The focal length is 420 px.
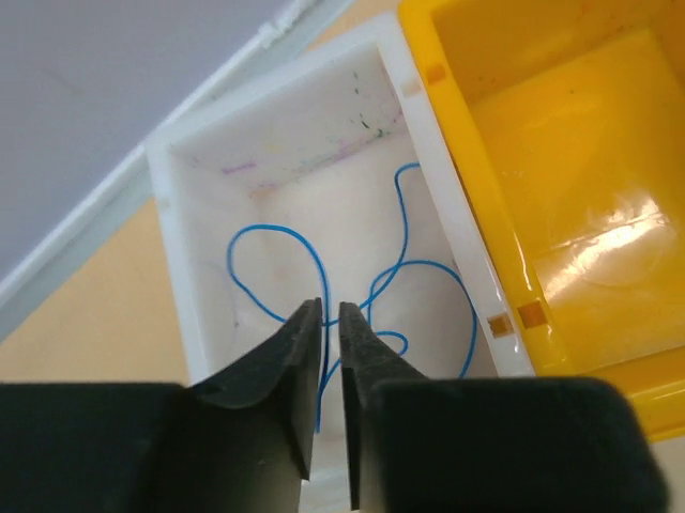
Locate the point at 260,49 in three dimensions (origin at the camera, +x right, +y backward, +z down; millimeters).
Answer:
(-58, -282, -145)

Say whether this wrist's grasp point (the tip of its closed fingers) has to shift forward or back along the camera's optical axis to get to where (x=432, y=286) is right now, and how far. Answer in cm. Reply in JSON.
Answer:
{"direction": "forward", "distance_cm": 6.2}

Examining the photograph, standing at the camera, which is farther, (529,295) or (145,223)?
(145,223)

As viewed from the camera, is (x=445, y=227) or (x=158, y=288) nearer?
(x=445, y=227)

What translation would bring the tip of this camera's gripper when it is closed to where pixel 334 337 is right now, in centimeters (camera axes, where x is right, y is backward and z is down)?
(0.0, -7.5, 2.4)

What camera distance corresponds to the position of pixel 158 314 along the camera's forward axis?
0.266 meters

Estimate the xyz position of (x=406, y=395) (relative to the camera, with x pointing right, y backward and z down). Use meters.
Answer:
(0.005, -0.033, 0.011)

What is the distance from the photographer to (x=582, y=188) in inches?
7.65

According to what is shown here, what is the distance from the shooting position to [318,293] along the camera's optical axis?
230mm

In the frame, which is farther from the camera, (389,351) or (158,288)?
(158,288)

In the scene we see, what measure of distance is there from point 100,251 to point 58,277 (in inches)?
1.98

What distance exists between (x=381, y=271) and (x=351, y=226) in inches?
1.20

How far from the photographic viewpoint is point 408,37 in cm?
15.1

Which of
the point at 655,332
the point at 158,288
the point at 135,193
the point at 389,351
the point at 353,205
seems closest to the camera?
the point at 389,351

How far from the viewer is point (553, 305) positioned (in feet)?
0.626

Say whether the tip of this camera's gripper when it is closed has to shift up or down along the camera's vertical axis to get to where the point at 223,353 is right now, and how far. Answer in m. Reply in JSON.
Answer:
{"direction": "down", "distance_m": 0.021}

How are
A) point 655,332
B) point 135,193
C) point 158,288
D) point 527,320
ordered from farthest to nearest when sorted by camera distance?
1. point 135,193
2. point 158,288
3. point 655,332
4. point 527,320

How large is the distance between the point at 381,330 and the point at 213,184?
0.368 feet

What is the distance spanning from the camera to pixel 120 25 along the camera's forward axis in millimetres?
224

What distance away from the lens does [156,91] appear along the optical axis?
270mm

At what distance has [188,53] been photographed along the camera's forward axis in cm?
26.2

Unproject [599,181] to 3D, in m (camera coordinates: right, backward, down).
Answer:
(0.118, -0.192, -0.038)

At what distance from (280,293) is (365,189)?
0.244 ft

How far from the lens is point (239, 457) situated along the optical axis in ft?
0.175

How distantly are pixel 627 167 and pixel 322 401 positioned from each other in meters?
0.186

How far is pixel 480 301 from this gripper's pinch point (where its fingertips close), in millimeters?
52

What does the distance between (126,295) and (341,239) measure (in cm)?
15.5
